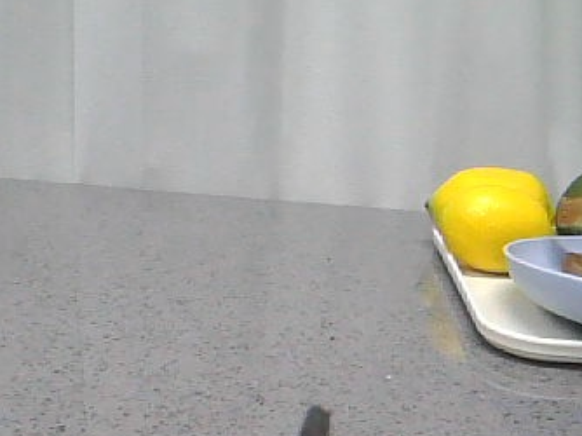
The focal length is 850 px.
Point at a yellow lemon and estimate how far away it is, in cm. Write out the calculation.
Pixel: (485, 218)
Edges: (454, 256), (527, 193)
Size in pixels = √((527 − 454)² + (256 − 193)²) = 96 px
Physical size ≈ 6.3 cm
Depth = focal length × physical size ÷ size in pixels = 850 × 6.3 ÷ 96 = 55.8 cm
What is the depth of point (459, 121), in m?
0.756
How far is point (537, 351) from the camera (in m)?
0.437
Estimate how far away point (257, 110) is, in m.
0.754
